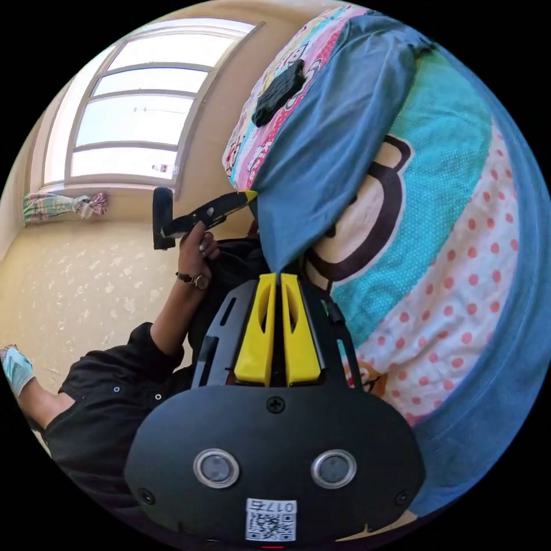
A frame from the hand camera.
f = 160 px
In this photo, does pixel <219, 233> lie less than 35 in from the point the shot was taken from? Nope.
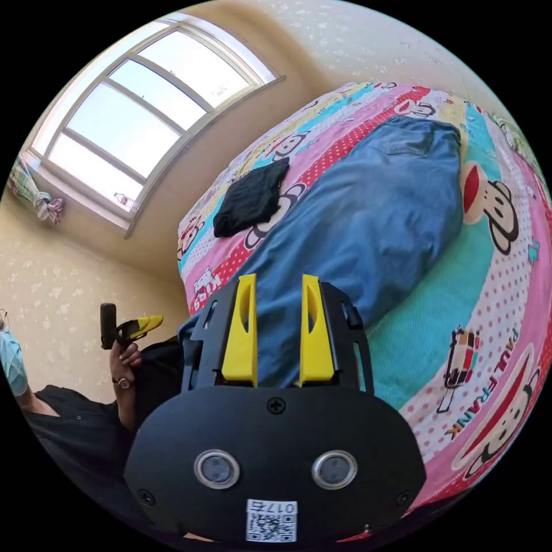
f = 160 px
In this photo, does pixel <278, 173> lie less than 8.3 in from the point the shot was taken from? Nope.
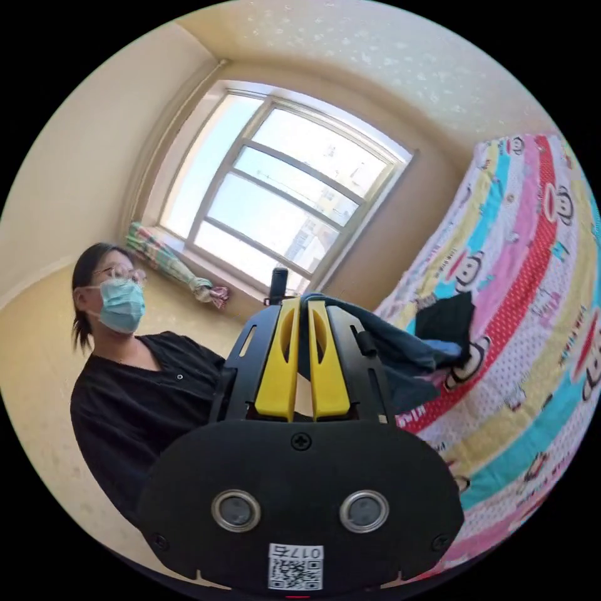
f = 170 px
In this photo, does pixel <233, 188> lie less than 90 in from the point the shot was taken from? Yep.
